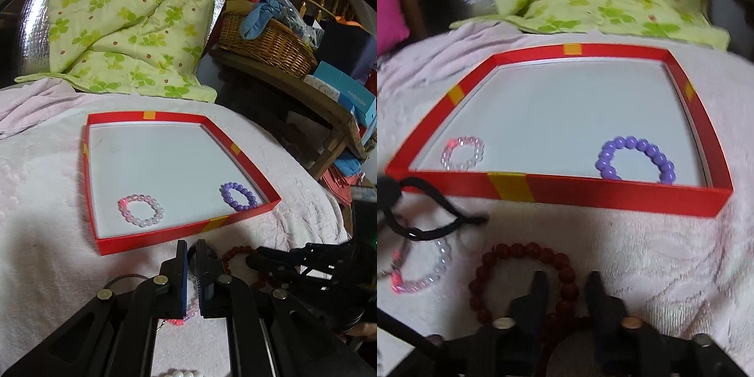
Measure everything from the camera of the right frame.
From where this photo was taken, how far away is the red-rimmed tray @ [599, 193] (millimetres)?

Maybe 139 millimetres.

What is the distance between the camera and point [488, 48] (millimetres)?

458 millimetres, roughly.

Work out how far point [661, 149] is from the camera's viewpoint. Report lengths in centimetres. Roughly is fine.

The camera is 18 centimetres from point [661, 149].

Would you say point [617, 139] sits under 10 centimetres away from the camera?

no

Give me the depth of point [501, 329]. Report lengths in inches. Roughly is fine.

It's 3 inches away.

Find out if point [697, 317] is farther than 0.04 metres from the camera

yes

